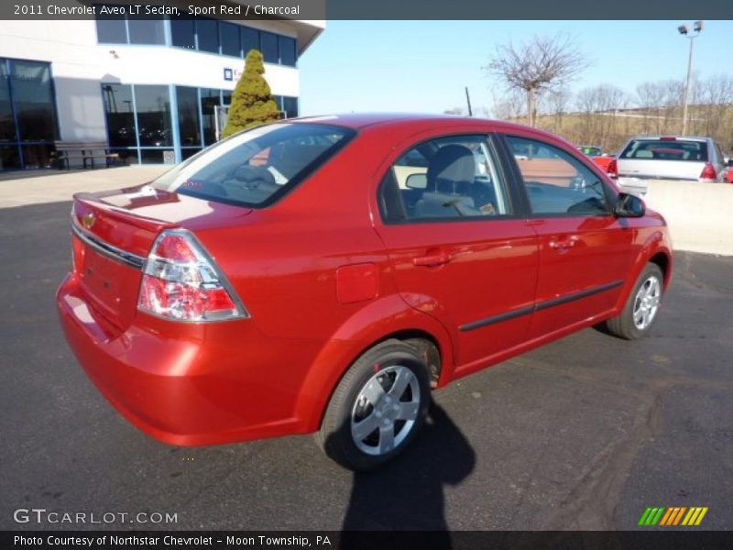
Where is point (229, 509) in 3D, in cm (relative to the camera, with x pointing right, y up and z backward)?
(-61, -104, -242)

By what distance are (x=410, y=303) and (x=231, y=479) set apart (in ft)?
3.98

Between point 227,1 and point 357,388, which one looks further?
point 227,1

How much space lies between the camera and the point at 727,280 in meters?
6.76

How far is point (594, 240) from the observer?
3664mm

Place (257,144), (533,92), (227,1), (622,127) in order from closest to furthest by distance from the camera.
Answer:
(257,144) < (533,92) < (227,1) < (622,127)

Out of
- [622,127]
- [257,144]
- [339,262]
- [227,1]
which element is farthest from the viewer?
[622,127]

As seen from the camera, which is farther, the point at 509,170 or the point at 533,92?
the point at 533,92

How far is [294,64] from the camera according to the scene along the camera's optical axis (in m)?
27.0

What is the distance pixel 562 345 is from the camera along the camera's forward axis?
14.7ft

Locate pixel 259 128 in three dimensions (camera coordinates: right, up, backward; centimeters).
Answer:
(-68, 93, -344)

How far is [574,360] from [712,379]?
0.91 metres

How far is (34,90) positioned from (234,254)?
2034 centimetres

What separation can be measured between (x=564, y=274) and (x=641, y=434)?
1035 millimetres

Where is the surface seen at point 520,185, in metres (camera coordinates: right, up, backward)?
(0.93, 0.54, -3.27)

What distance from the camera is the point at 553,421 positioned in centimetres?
325

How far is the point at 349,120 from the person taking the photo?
9.95 feet

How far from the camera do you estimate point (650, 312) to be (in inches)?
183

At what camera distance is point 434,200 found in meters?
2.94

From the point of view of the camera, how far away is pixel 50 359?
390cm

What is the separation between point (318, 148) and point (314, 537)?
1.79m

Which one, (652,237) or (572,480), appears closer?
(572,480)

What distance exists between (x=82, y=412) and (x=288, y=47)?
1037 inches
